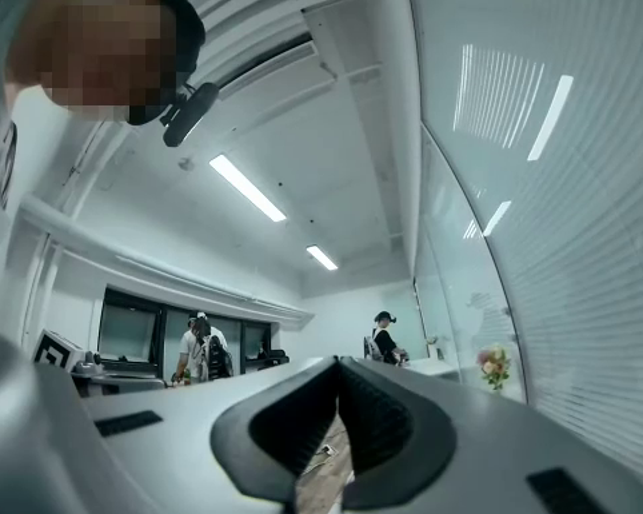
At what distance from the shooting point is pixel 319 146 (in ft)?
7.93

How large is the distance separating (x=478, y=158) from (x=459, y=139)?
0.562ft

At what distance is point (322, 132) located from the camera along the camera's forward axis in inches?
88.17

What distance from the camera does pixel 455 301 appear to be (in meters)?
1.32

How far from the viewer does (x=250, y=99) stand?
5.831 feet

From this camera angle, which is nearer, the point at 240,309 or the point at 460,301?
the point at 460,301

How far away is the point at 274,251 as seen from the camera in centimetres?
482.0

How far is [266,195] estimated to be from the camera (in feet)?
7.69

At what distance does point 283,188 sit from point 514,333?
3185 millimetres

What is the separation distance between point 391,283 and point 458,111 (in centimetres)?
471.4

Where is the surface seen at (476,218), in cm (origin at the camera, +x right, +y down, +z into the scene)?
(68.8, -17.6, 73.4)

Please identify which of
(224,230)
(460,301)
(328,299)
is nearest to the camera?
(460,301)

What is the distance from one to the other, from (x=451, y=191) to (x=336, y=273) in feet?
15.75

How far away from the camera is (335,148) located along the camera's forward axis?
2.47m

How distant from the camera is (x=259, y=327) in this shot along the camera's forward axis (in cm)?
457.0

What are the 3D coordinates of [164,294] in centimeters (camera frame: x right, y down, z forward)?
(-220.2, 51.4, 245.5)

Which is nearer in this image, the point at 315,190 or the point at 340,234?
the point at 315,190

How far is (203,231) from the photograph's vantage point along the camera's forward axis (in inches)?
124.82

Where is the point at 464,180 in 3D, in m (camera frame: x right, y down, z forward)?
(0.662, -0.360, 0.767)

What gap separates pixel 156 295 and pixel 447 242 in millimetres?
3416

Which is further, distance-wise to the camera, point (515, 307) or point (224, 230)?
point (224, 230)

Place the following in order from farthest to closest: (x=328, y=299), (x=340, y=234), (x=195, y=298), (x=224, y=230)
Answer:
(x=328, y=299), (x=340, y=234), (x=224, y=230), (x=195, y=298)

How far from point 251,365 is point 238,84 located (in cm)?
457.1
